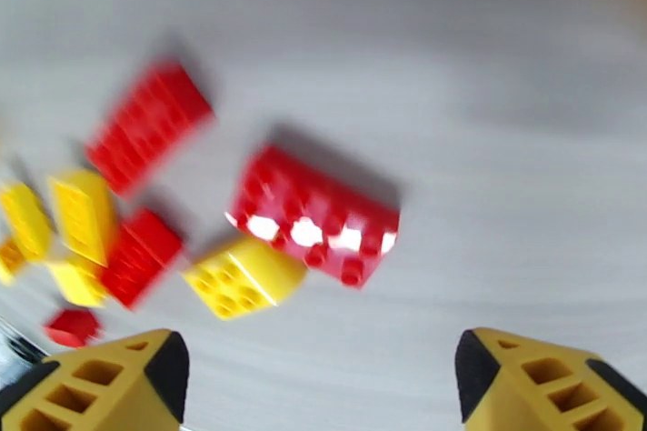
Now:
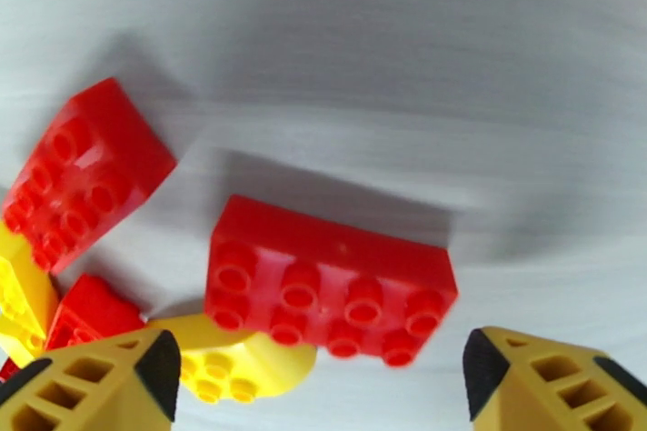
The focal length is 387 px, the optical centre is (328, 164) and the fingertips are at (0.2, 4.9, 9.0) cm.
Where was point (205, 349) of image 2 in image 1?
[224, 259]
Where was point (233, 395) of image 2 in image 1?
[243, 305]
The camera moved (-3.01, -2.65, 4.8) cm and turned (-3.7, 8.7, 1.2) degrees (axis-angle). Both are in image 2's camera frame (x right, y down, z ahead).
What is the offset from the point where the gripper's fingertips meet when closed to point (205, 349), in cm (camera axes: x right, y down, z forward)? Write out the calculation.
Same point in image 1: (224, 259)
Lens distortion: too large to triangulate
Estimated depth ≈ 10.7 cm
Right of the camera ≈ -3.9 cm
Down from the camera ≈ 5.9 cm
From the fingertips = (right, down, depth) − fingertips = (-3.9, 5.9, 10.7) − (0.2, 4.9, 9.0) = (-4.1, 1.0, 1.7) cm
Is that point where the fingertips would close? maybe
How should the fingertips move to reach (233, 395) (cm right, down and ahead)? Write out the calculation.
Same point in image 1: (243, 305)
Lens distortion: too large to triangulate
Estimated depth ≈ 11.3 cm
Right of the camera ≈ -3.3 cm
Down from the camera ≈ 8.1 cm
From the fingertips = (right, down, depth) − fingertips = (-3.3, 8.1, 11.3) − (0.2, 4.9, 9.0) = (-3.5, 3.2, 2.3) cm
Is that point where the fingertips would close? no
